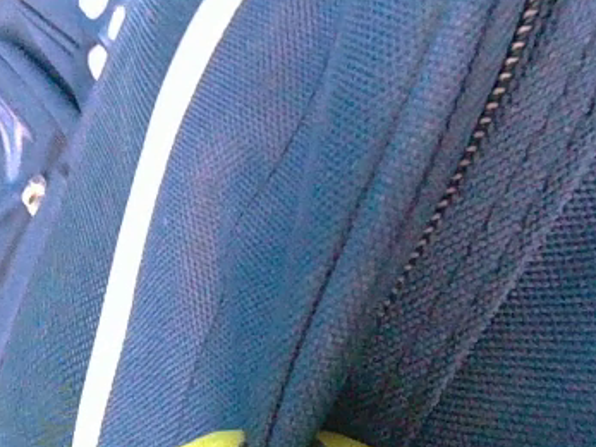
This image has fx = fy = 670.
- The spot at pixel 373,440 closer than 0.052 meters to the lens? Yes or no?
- no
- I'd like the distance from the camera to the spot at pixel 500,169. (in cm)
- approximately 8.2 centimeters
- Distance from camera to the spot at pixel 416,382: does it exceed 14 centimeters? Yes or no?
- no
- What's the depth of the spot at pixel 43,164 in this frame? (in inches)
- approximately 11.6 inches
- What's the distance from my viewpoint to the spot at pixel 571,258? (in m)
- approximately 0.083 meters
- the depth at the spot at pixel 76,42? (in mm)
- approximately 299 millimeters
